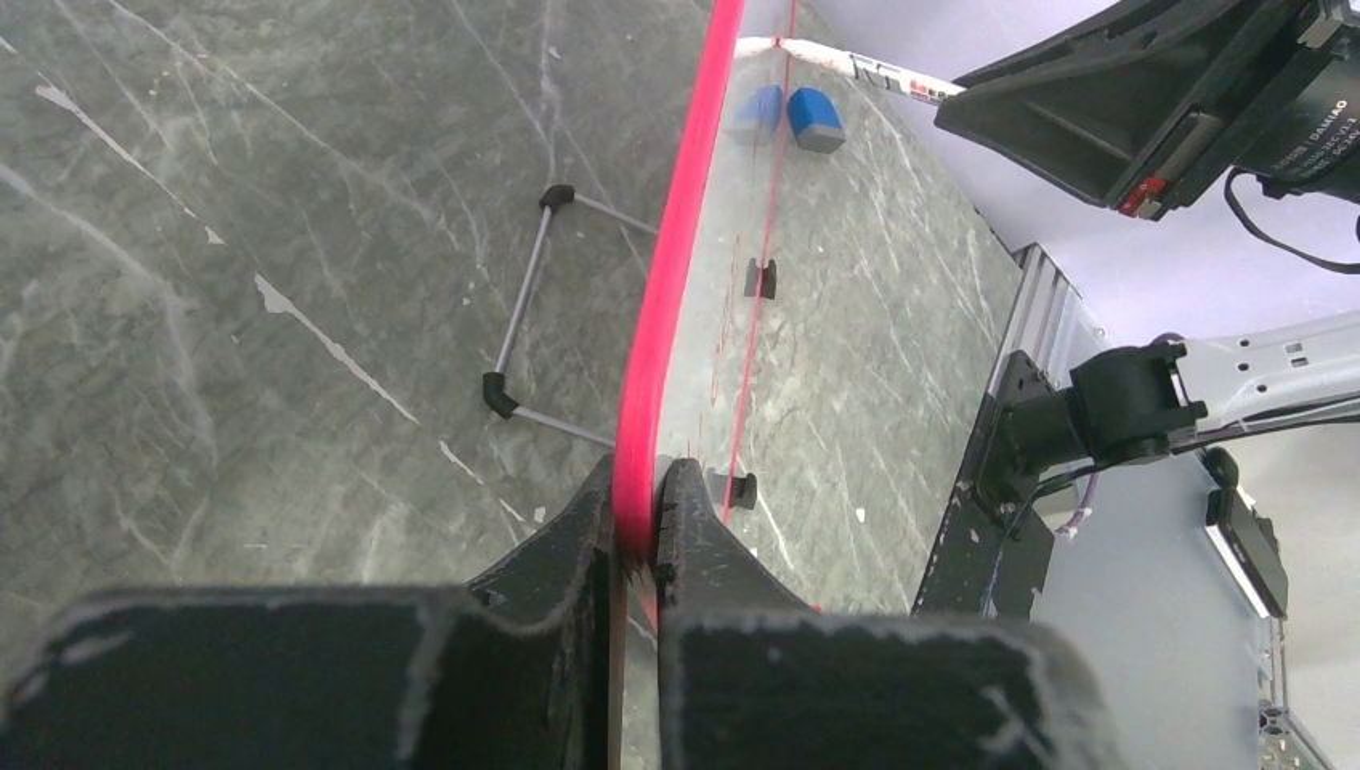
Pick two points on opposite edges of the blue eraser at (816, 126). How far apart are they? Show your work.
Actual size: about 5.9 cm
Edges: (801, 87), (826, 153)
Apparent size = sqrt((826 - 801)^2 + (153 - 87)^2) = 71 px
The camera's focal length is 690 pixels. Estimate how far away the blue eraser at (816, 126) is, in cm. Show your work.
Distance from the camera = focal length * actual size / apparent size = 690 * 5.9 / 71 = 57.3 cm
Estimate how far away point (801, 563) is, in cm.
44.6
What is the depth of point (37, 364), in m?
0.260
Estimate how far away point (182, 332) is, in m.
0.289
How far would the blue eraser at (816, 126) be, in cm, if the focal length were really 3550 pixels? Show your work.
Distance from the camera = focal length * actual size / apparent size = 3550 * 5.9 / 71 = 295.0 cm
